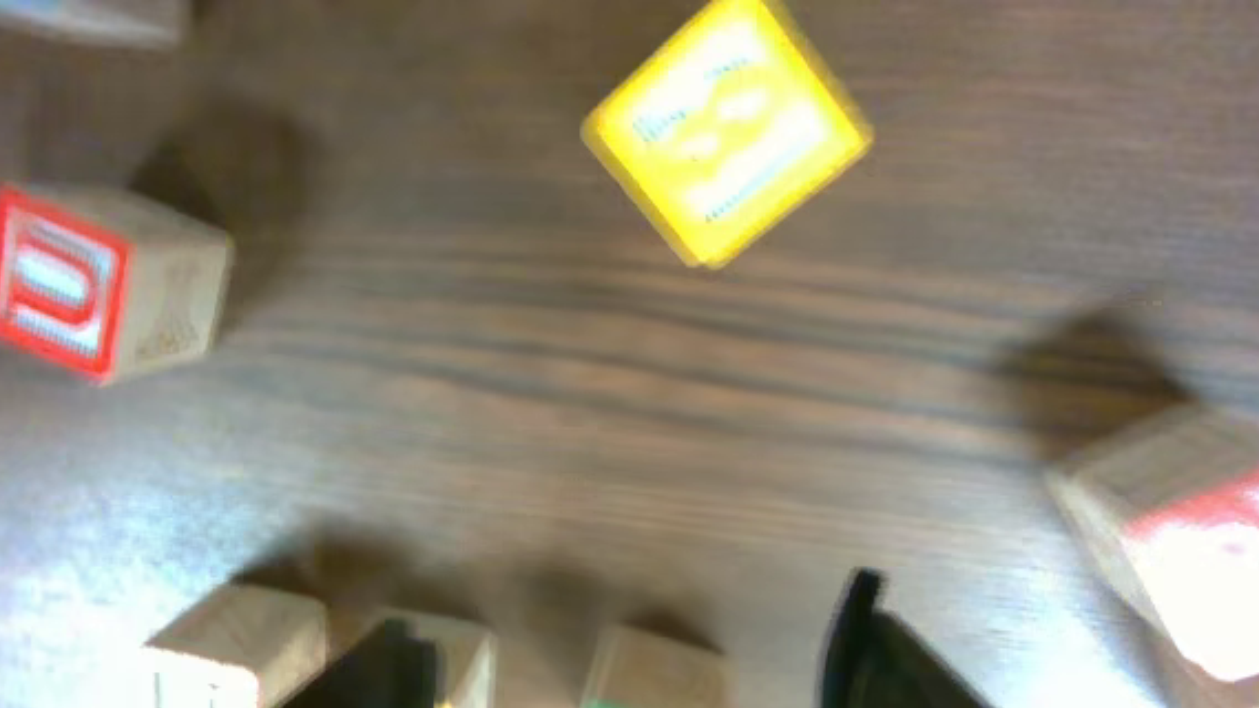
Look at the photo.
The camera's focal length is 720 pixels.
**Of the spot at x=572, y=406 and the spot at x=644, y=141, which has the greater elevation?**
the spot at x=644, y=141

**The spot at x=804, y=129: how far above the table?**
3.1 centimeters

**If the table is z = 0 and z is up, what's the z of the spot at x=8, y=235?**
3.1 centimeters

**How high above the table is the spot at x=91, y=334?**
3.0 centimeters

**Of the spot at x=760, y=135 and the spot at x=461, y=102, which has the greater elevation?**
the spot at x=760, y=135

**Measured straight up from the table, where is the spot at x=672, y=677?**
1.6 centimeters

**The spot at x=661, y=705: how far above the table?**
2.5 centimeters

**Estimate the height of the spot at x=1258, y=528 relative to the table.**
3.1 centimeters

